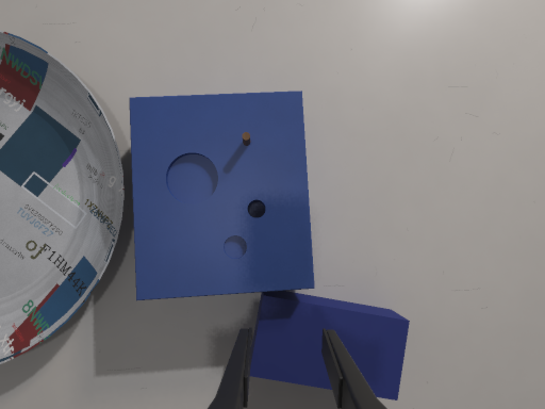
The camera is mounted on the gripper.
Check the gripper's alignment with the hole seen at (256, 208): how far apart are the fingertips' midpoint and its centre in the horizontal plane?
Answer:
Approximately 6.0 cm.
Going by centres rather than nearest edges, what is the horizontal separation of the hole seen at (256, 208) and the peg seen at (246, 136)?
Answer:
Approximately 3.9 cm.
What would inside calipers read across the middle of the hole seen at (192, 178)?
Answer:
Approximately 3.0 cm.
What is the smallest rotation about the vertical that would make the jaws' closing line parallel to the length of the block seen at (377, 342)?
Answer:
Approximately 9 deg.
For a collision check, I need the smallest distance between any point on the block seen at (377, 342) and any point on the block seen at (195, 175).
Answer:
Approximately 0.5 cm.
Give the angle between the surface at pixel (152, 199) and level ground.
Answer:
Approximately 0 deg.
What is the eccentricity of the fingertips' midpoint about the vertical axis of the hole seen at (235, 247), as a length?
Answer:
Approximately 4.4 cm.
